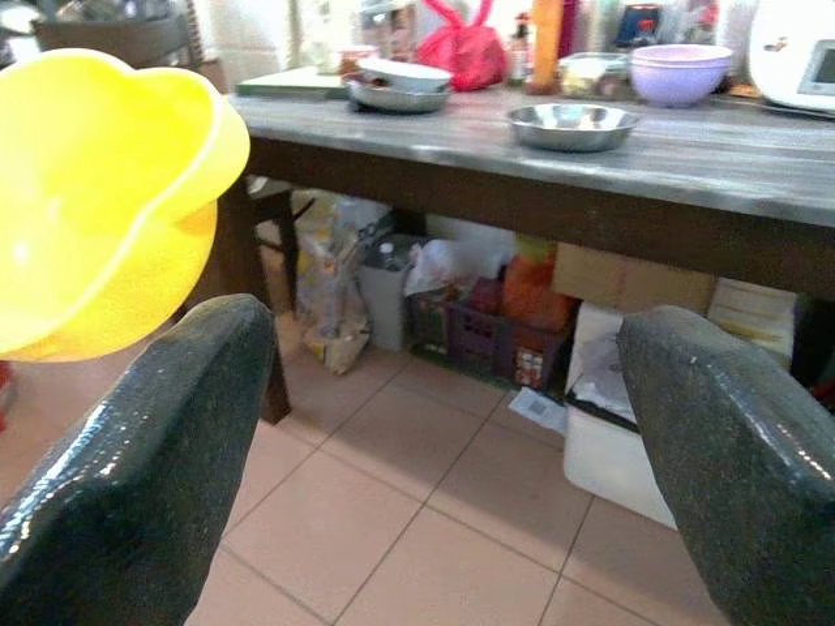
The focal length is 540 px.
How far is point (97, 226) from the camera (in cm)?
20.3
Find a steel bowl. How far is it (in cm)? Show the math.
Pixel: (581, 133)
Edges: (513, 127), (633, 127)
Span in pixels = 633 - 513 = 120 px
Actual span: about 13.4 cm
Distance = focal length * actual span / span in pixels = 540 * 13.4 / 120 = 60.3 cm
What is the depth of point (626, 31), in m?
1.03
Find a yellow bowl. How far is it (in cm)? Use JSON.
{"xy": [120, 157], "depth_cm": 19.7}
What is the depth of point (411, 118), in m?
0.81
